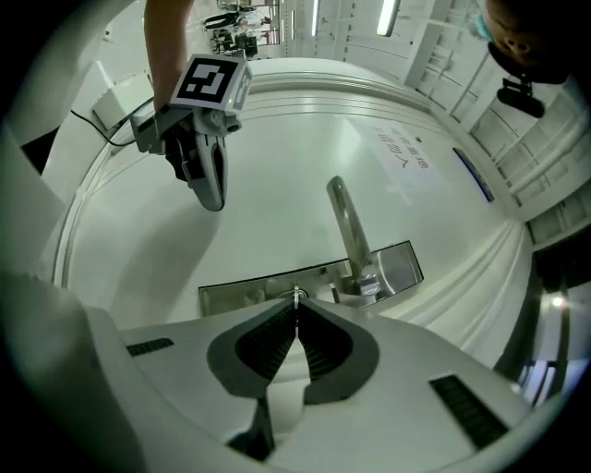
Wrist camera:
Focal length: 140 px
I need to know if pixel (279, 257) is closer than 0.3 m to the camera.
Yes
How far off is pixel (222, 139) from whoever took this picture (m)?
Approximately 0.164 m
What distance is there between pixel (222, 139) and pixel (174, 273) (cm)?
Approximately 21.4 cm
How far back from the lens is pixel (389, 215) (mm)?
Approximately 221 mm
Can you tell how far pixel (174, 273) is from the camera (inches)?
Approximately 6.7 in
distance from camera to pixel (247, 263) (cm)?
Approximately 18.4 cm
